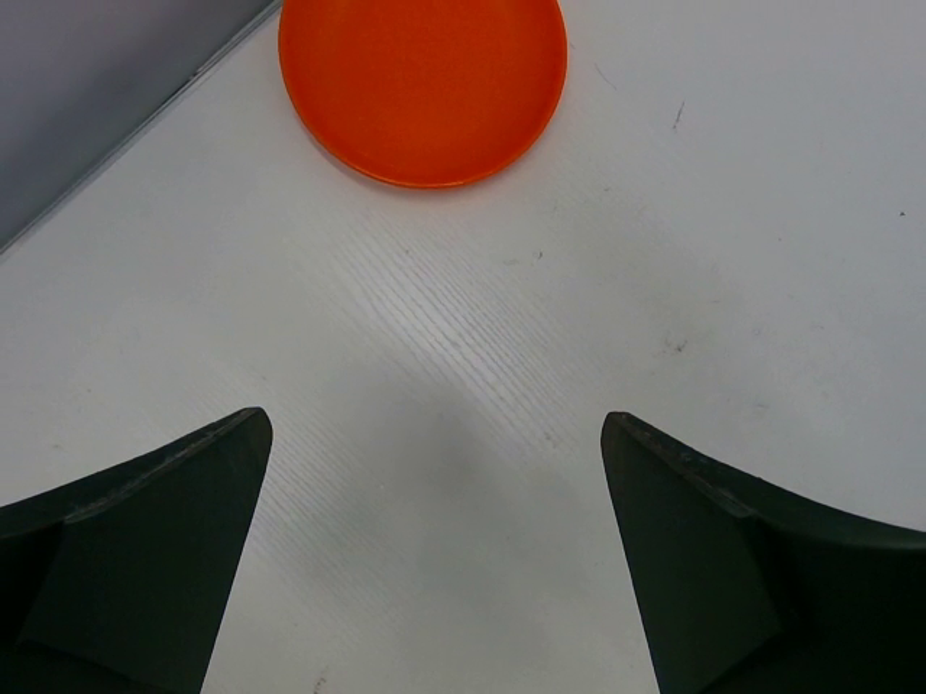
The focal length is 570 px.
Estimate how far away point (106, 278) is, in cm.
29.5
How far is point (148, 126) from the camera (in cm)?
29.9
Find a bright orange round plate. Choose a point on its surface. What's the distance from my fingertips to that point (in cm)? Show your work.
Where the fingertips would meet: at (436, 420), depth ≈ 14.9 cm
Bright orange round plate: at (426, 93), depth ≈ 30.5 cm
Forward = object depth − fingertip depth = 30.5 − 14.9 = 15.6 cm
Right of the fingertips ≈ -1.1 cm
Down from the fingertips ≈ -16.0 cm
Straight-line distance = √(forward² + right² + down²) = √(15.6² + (-1.1)² + (-16.0)²) = 22.4 cm
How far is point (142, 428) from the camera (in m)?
0.29
